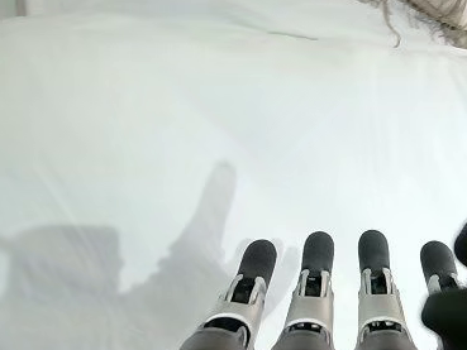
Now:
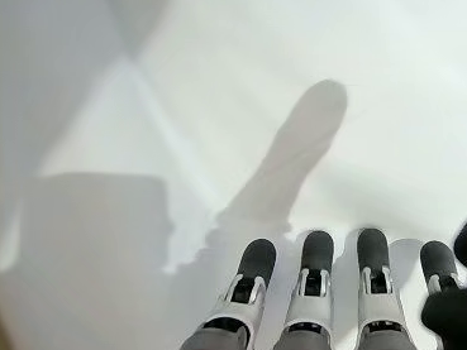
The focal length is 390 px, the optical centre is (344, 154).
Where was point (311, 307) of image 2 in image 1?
moved
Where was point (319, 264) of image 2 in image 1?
on the gripper
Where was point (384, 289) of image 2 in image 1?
on the gripper
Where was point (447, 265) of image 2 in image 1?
on the gripper
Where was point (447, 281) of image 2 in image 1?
on the gripper
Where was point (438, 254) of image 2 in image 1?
on the gripper
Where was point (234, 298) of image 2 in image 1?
on the gripper
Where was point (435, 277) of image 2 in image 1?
on the gripper
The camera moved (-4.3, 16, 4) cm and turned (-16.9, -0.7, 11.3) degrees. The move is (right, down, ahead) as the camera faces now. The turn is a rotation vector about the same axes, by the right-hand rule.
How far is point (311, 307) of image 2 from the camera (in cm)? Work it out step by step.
In image 1: it moved, so can't triangulate
Depth ≈ 12.3 cm
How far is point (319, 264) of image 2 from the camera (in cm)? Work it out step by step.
In image 1: it moves with the camera, so can't triangulate
Depth ≈ 14.7 cm
